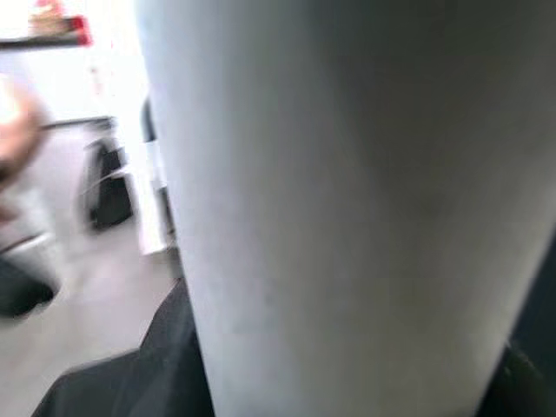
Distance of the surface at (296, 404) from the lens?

6.3 cm

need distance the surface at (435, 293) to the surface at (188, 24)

4.4 cm

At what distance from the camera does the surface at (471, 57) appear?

3.2 cm

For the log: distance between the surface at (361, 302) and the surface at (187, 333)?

3.5 cm

